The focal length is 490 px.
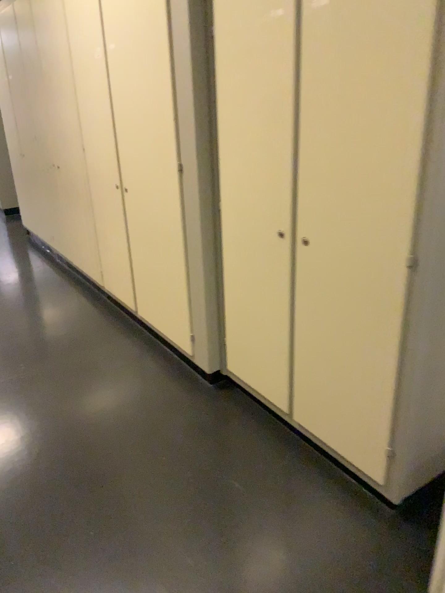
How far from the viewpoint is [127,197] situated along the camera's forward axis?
290cm

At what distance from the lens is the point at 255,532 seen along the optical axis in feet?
5.67

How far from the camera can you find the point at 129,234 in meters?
3.00

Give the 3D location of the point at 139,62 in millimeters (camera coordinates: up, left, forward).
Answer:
(1094, 396, 2367)

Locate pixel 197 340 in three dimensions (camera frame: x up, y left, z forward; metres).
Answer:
(-0.26, 0.13, 2.55)

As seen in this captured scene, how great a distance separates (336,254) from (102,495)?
50.6 inches

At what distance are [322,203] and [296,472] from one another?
3.54ft

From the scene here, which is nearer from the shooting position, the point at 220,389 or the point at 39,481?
the point at 39,481

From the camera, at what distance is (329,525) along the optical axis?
5.70ft

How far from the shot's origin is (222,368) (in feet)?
8.28

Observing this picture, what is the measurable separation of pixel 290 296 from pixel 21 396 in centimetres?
157

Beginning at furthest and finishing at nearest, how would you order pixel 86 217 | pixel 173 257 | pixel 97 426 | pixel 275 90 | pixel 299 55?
pixel 86 217, pixel 173 257, pixel 97 426, pixel 275 90, pixel 299 55

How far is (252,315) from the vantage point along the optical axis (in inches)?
86.7

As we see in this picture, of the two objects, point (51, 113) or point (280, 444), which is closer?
point (280, 444)

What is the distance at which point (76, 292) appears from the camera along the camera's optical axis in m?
3.98

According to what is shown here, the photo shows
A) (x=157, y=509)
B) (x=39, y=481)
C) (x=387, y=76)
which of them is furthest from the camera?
(x=39, y=481)

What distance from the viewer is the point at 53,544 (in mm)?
1726

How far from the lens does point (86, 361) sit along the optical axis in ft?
9.53

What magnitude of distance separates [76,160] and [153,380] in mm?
1794

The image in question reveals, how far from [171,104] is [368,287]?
122 cm

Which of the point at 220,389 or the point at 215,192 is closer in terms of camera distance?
the point at 215,192

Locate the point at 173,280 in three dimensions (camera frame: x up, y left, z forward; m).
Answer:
(0.05, 0.25, 2.61)

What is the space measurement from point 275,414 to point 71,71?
243cm
